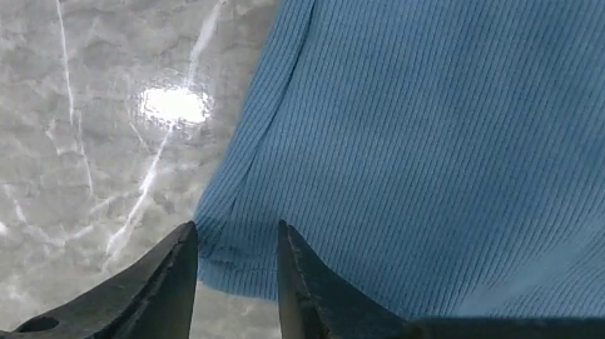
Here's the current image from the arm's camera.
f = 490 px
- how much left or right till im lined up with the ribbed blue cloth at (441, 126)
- Close to 5 cm right.
